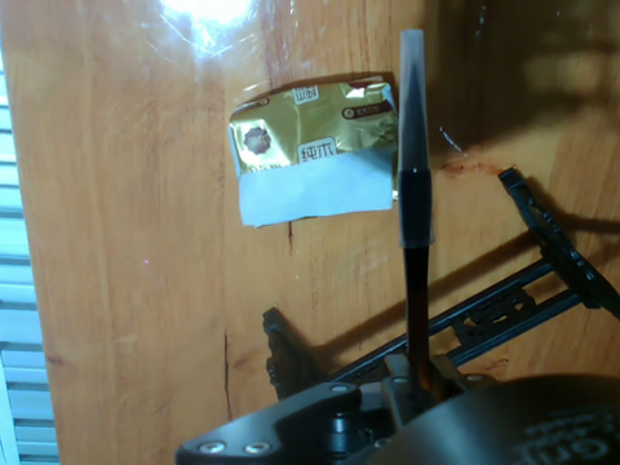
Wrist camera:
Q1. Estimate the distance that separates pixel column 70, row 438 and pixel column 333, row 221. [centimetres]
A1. 35.1 cm.

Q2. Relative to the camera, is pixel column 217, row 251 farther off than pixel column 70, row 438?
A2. No.

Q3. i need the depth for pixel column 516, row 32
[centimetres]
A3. 44.6 cm.

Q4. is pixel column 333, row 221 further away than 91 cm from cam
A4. No.

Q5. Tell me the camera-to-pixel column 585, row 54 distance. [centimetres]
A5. 45.4 cm.

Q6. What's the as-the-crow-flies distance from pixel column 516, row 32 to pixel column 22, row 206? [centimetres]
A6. 42.1 cm.

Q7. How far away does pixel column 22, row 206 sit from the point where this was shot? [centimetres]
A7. 49.5 cm.

